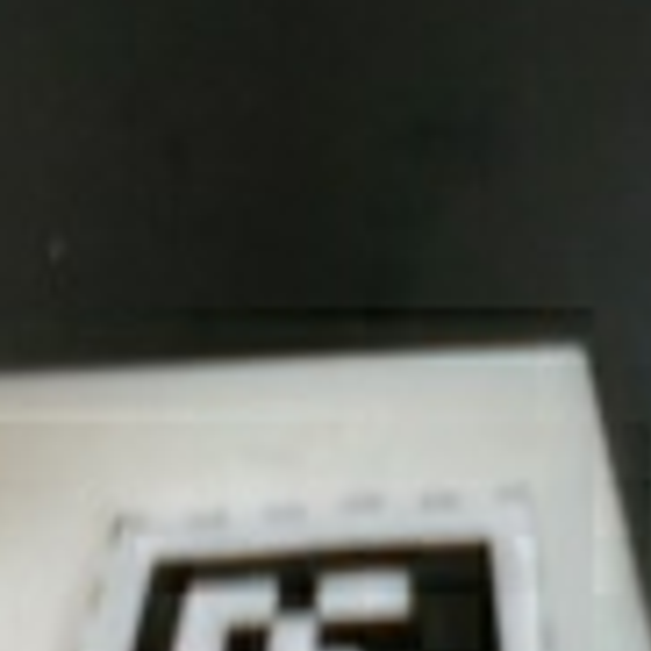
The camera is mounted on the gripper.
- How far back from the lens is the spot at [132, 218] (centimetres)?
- 13.7 cm
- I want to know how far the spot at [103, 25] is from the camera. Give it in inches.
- 5.2 in
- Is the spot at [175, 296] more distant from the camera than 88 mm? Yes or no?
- yes
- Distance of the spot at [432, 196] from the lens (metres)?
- 0.132 m
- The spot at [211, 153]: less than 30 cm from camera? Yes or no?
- yes
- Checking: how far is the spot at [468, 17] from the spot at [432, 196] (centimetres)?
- 1.2 cm
